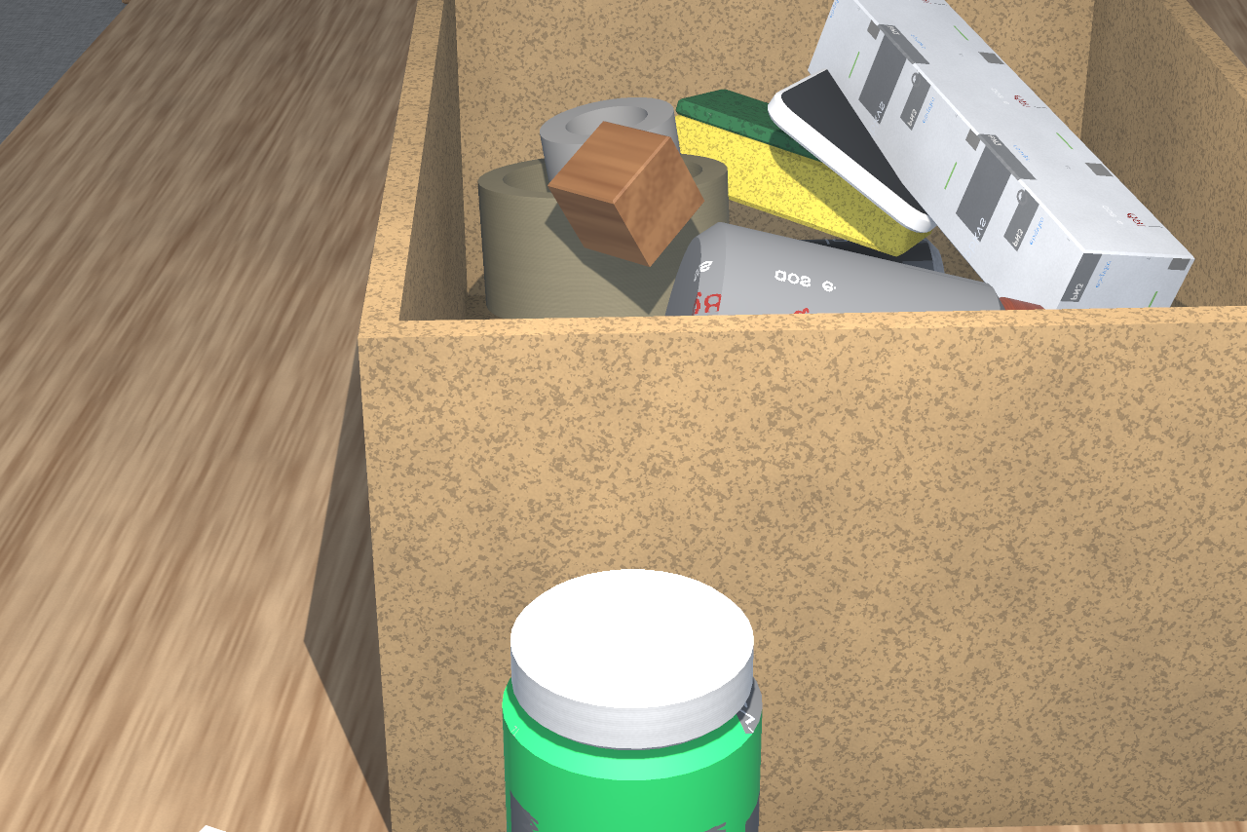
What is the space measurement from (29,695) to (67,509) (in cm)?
12.4

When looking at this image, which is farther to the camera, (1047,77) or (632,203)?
(1047,77)

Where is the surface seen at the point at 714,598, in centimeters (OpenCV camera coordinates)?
(2.2, 4.3, 50.9)

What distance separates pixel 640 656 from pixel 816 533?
0.129 meters

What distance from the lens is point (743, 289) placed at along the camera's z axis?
2.053 feet

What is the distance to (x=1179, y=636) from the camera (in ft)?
2.049

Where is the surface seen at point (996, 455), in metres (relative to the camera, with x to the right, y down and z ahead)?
(0.103, 0.011, 0.594)

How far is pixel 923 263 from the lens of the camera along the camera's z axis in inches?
34.16

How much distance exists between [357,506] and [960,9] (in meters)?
0.346

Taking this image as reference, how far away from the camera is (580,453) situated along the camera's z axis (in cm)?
58.9

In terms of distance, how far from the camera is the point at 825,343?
57.6 cm

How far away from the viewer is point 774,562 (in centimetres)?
60.8

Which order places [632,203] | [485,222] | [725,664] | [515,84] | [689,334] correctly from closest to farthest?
[725,664] → [689,334] → [632,203] → [485,222] → [515,84]

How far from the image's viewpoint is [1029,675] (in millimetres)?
629

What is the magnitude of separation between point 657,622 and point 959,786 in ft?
0.611

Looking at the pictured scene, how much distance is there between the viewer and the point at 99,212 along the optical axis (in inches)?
42.99

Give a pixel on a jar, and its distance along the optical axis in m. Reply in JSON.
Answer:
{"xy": [632, 709], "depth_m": 0.473}

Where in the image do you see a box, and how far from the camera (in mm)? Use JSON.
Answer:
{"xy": [996, 162], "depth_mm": 740}

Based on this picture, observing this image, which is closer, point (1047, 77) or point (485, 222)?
point (485, 222)
